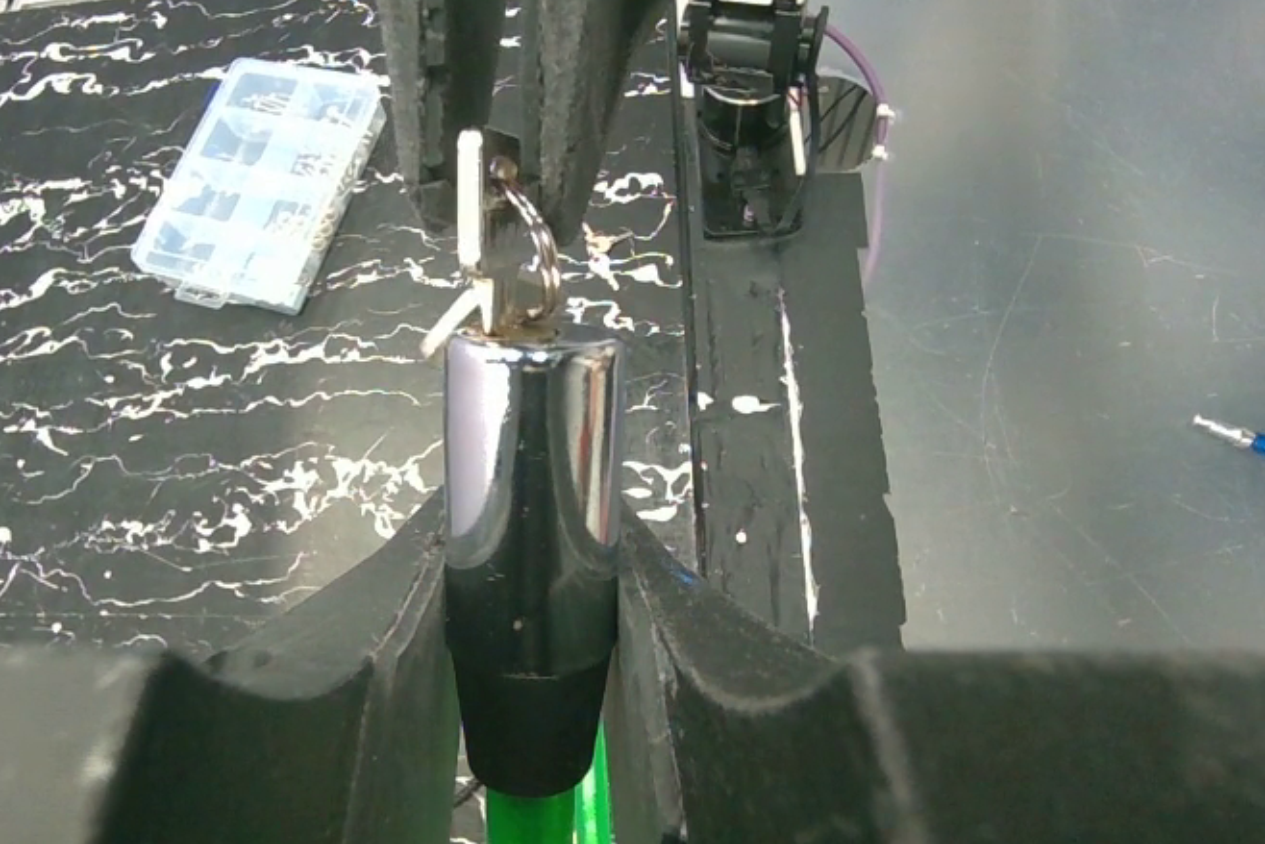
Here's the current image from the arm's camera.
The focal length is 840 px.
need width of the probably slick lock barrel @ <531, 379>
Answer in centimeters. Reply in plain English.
A gripper closing on the probably slick lock barrel @ <531, 379> needs an opening of about 2.1 cm.
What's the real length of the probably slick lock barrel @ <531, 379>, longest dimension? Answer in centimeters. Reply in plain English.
Judging from the image, the probably slick lock barrel @ <531, 379> is about 5.9 cm long.
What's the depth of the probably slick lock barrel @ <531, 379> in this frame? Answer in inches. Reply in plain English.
From the viewpoint of this photo, the probably slick lock barrel @ <531, 379> is 3.6 in away.
